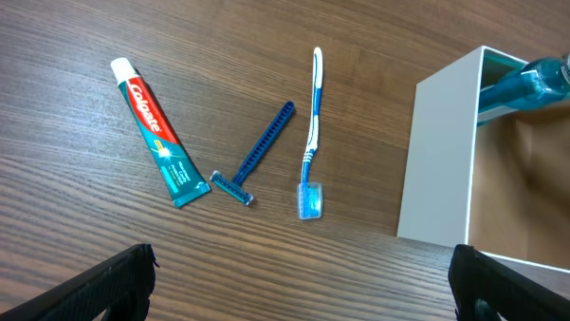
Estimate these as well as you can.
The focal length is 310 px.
Query: Of the right or left border of the picture, which does the toothpaste tube at <156, 132> sit nearer to?
Result: left
Query: If the robot finishes with the blue razor at <258, 152> and moves on to the toothpaste tube at <156, 132>, is its sideways motion in the image to the right or left?
Result: left
Query: Which side border of the image, right or left, has less space between it and the container at <436, 160>?
Result: right
Query: In the camera's view, which direction should the gripper travel to get farther from the blue razor at <258, 152>, left or right?
Result: right
Query: Reading the image line by line, starting at the top like a page of text, which of the bottle at <517, 82> or the toothpaste tube at <156, 132> comes earlier?
Result: the bottle
